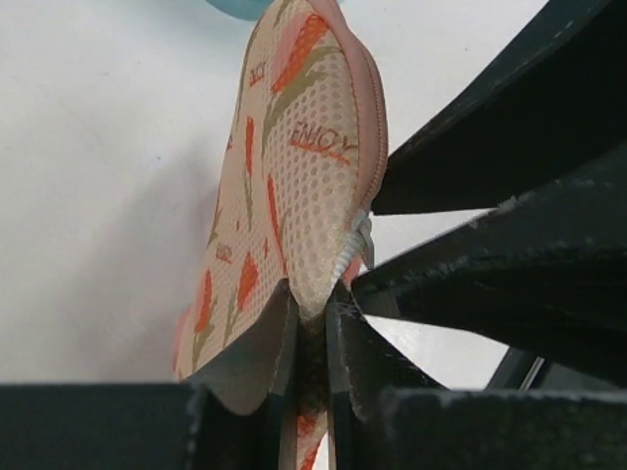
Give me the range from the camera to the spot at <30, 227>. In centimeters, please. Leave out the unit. 33.4
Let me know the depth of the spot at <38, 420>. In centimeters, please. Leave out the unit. 3.3
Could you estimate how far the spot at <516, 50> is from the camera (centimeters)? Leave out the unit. 11.4
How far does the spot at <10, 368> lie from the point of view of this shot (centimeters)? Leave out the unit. 31.5
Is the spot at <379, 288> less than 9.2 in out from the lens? Yes
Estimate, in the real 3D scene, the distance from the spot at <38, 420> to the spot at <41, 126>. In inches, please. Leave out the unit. 14.3
